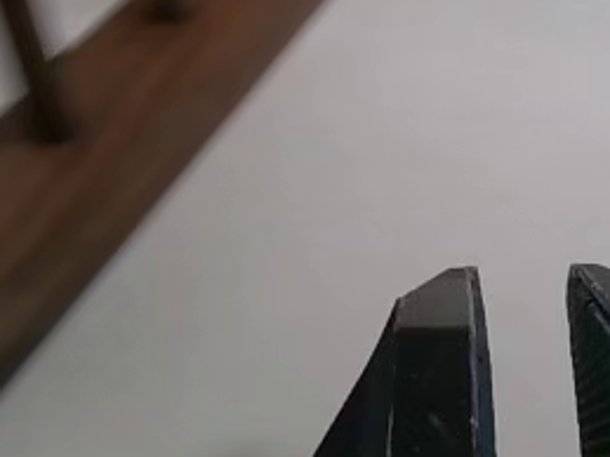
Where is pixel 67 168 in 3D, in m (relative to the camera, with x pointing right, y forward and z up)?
(-0.039, 0.162, 0.010)

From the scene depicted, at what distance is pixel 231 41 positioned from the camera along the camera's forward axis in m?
0.193

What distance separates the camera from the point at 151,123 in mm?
174

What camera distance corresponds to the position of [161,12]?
0.619ft

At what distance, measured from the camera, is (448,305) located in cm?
8.5

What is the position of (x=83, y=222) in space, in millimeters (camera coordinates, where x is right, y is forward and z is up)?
(-36, 161, 1)

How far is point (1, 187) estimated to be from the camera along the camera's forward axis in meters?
0.160

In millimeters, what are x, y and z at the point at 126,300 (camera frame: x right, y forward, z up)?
(-30, 165, -12)

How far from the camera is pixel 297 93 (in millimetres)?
201

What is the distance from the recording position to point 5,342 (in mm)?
148

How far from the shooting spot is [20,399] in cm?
15.2

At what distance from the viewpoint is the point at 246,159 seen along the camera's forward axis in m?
0.188
